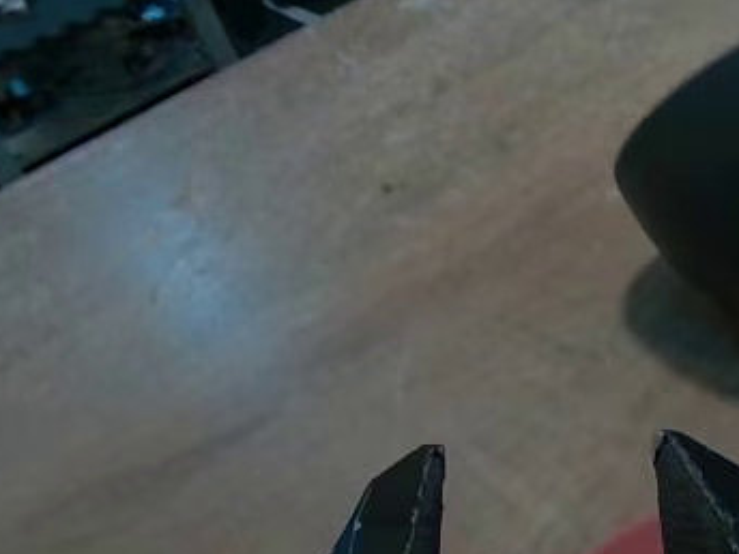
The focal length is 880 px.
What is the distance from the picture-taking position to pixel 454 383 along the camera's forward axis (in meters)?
0.26

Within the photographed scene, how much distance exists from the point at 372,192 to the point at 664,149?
147mm

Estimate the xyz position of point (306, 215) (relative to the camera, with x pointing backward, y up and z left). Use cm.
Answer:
(-35.8, 2.4, 2.4)

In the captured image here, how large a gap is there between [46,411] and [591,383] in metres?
0.19

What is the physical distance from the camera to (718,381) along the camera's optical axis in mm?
233

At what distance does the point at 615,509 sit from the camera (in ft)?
0.70

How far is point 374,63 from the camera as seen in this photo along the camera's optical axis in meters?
0.44

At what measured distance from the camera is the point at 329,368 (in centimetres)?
28.6

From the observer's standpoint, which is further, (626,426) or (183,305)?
(183,305)

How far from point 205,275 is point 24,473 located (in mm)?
97

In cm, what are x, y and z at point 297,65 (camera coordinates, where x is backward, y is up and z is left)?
(-46.3, 10.6, 3.5)

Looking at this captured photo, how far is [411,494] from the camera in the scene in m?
0.09

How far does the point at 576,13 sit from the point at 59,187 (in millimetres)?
256

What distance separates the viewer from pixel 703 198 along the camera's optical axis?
0.23 metres

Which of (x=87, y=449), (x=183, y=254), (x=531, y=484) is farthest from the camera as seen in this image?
(x=183, y=254)

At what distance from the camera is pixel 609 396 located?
24.1 cm

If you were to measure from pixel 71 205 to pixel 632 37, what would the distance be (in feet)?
0.86

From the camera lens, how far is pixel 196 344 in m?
0.32

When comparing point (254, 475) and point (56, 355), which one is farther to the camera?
point (56, 355)

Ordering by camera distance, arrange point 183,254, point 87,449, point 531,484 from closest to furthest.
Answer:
point 531,484 → point 87,449 → point 183,254

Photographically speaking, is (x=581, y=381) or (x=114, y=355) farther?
(x=114, y=355)

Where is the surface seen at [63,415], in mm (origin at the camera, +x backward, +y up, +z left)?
(-308, -48, 103)

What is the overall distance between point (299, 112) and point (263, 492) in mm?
219
